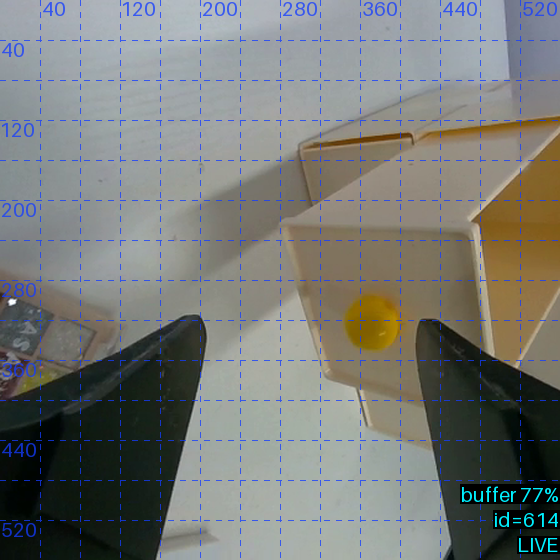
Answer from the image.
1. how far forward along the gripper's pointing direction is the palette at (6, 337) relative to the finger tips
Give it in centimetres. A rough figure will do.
1 cm
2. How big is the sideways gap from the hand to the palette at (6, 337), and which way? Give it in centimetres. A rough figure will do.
Left by 11 cm
